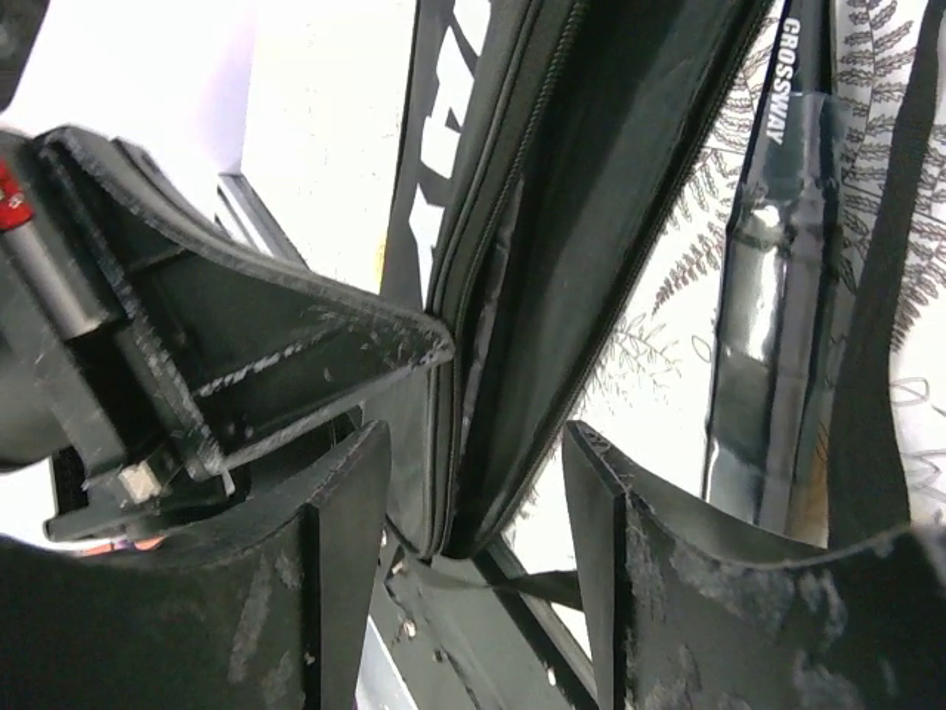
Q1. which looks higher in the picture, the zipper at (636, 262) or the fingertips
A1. The zipper at (636, 262)

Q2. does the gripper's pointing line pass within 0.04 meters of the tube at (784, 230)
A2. No

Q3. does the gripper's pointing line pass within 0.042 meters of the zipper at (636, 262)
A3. No

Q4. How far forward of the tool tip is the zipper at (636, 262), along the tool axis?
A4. Approximately 0.064 meters

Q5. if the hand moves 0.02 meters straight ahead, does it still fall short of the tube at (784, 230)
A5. Yes

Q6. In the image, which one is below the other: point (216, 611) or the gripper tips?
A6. Point (216, 611)

